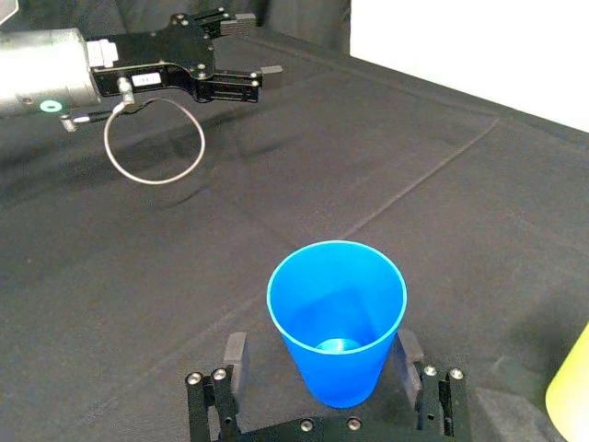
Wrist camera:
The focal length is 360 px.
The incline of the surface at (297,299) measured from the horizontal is 83 degrees.
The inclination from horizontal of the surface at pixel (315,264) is 82 degrees.
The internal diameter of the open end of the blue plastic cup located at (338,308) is 5.9 centimetres.
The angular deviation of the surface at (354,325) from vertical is 3 degrees.
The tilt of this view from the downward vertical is 47 degrees.
